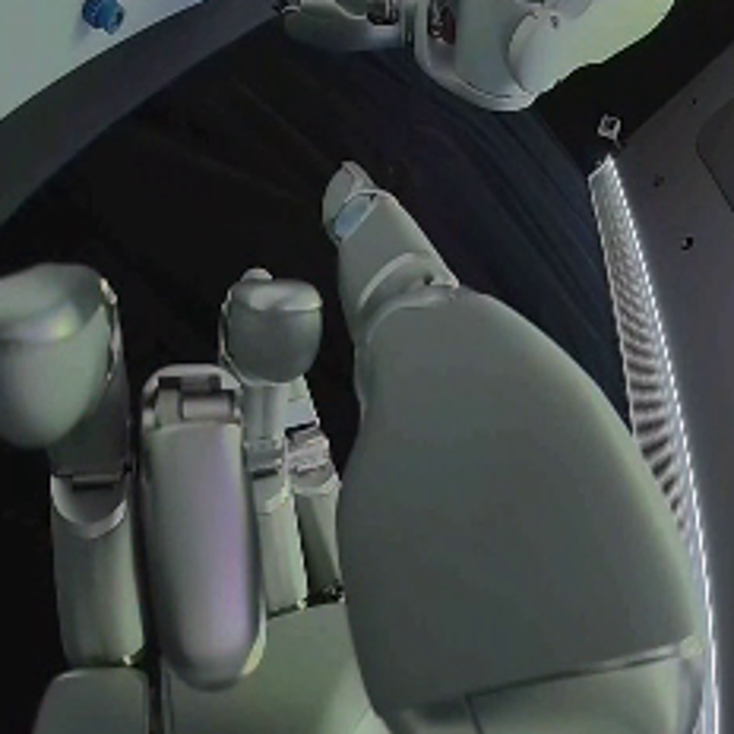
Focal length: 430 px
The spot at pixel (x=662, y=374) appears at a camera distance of 1.67 meters.
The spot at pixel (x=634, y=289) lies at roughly 2.06 meters from the camera.
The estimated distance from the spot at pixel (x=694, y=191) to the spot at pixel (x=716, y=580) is 1.73 meters.
